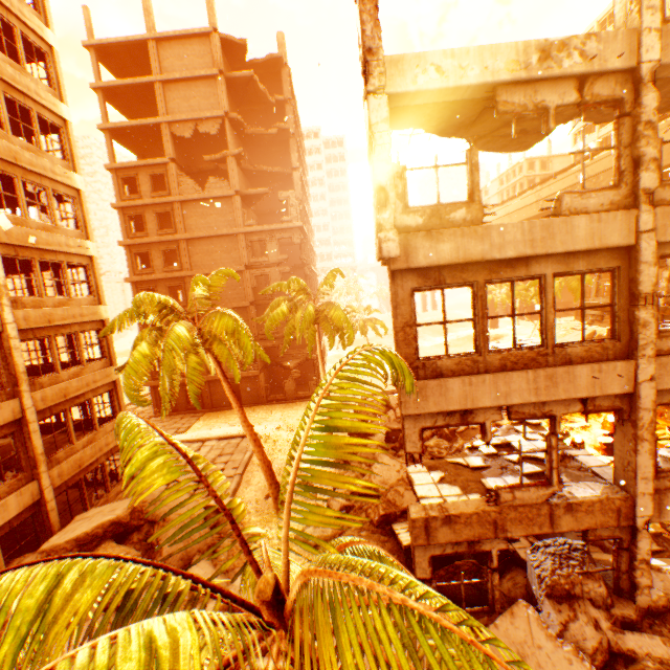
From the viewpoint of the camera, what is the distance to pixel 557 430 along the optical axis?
716 cm

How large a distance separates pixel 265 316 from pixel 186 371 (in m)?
11.2

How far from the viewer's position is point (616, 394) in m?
6.98

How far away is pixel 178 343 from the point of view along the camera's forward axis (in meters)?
12.6

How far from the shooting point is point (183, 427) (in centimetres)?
2700

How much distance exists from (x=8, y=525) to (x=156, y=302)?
862 centimetres

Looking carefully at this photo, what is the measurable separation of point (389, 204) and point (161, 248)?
91.9 feet

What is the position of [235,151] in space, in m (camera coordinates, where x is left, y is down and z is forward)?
(8.25, -15.16, 27.64)

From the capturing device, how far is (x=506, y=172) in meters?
70.6

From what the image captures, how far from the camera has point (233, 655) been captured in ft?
8.32

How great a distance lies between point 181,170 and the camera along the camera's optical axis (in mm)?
29703

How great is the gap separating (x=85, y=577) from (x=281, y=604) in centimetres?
146

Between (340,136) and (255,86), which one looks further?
(340,136)

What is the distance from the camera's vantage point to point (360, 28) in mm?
6047

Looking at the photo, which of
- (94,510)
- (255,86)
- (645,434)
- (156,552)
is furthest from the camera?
(255,86)

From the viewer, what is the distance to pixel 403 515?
40.8 ft

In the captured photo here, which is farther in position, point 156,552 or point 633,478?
point 156,552

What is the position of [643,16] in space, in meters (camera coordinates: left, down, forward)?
(-5.54, -5.72, 6.02)

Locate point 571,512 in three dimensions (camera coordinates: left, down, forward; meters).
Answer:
(-5.14, 3.87, 7.30)

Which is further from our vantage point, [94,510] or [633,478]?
[94,510]

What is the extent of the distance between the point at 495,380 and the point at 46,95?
2019 centimetres

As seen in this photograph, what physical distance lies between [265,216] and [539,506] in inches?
1398

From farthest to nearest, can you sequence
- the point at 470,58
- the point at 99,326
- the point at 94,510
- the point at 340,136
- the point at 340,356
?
1. the point at 340,136
2. the point at 340,356
3. the point at 99,326
4. the point at 94,510
5. the point at 470,58
